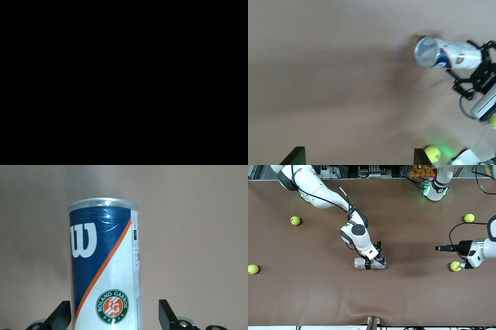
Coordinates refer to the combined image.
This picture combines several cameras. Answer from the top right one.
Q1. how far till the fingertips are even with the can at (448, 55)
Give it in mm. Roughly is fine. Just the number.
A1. 309

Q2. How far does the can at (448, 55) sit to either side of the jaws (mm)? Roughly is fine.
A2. right by 205

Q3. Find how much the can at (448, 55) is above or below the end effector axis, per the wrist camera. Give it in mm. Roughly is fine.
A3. up by 120

